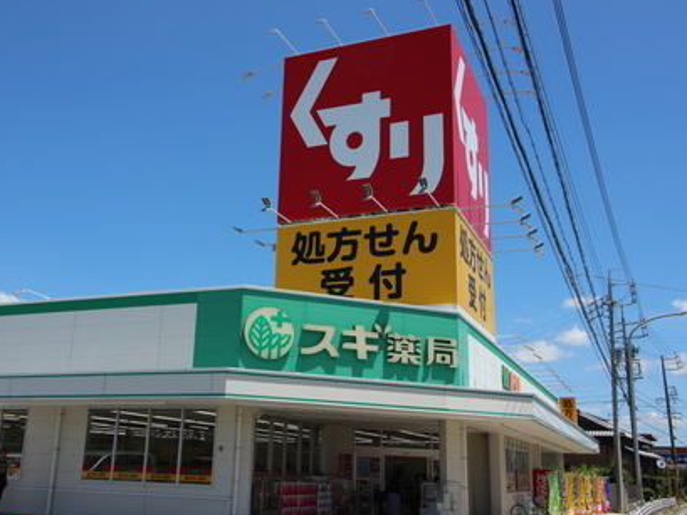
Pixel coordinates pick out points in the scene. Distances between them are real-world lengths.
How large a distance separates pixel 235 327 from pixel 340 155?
9315mm

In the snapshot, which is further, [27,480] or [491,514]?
[491,514]

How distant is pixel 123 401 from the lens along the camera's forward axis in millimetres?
16055

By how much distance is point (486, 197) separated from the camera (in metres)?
26.6

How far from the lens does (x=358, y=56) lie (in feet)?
81.5

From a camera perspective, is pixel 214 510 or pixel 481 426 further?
pixel 481 426

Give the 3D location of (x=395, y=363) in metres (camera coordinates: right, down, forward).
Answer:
(1.24, 2.53, 17.15)

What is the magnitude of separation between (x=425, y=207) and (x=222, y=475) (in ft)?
33.3

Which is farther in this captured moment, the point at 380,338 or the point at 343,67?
the point at 343,67

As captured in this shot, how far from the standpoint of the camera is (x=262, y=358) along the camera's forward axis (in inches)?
639

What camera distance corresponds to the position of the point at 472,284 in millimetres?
22478

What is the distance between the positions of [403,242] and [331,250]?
7.76 ft

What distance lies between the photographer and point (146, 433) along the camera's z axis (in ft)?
55.9

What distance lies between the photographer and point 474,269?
23.0 meters

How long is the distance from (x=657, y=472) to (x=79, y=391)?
5605 centimetres

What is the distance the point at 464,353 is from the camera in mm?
18144

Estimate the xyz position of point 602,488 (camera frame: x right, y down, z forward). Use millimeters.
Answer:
(12589, 11299, 35408)

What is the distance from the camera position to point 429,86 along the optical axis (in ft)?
76.1

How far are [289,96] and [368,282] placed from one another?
8.11 meters

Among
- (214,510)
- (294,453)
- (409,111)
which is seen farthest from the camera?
(409,111)

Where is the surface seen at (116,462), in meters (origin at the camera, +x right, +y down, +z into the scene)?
(-5.50, 4.97, 17.08)

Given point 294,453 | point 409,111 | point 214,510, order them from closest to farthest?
point 214,510, point 294,453, point 409,111

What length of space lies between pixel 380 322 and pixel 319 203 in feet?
20.7
